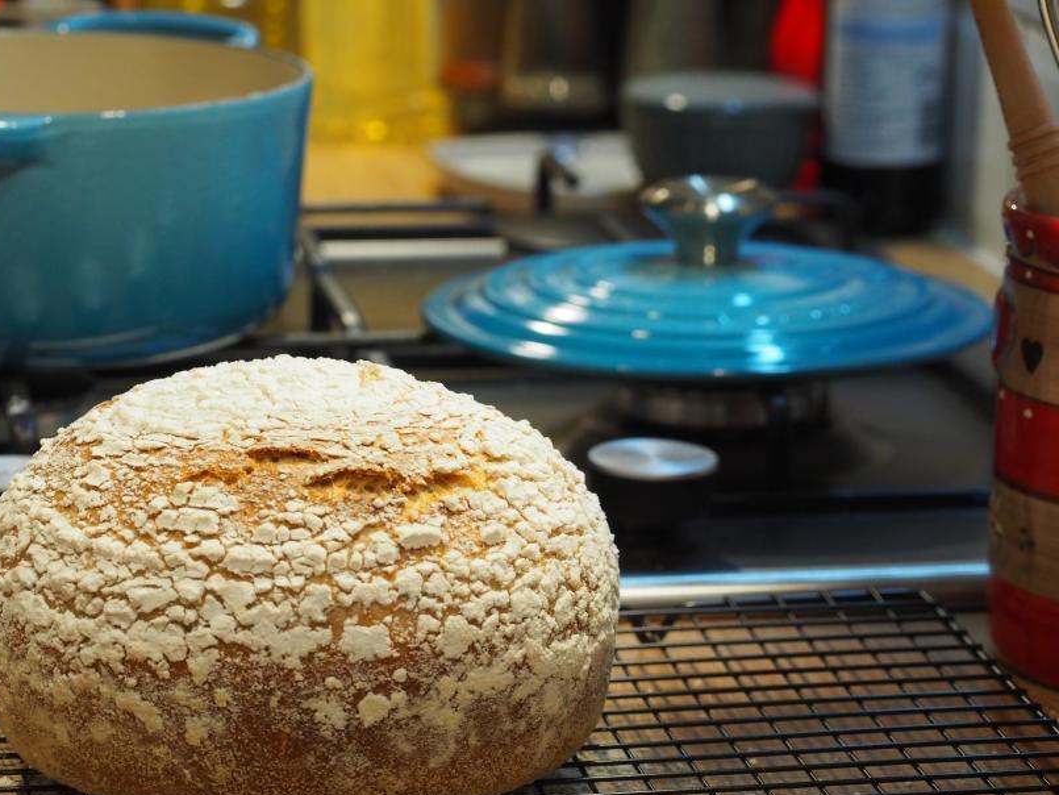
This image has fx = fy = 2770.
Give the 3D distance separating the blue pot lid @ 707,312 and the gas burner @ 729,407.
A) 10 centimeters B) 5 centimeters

B

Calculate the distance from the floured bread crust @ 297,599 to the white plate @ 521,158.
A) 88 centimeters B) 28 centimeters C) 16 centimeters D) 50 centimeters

A

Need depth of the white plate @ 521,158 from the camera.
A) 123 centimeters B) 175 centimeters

B

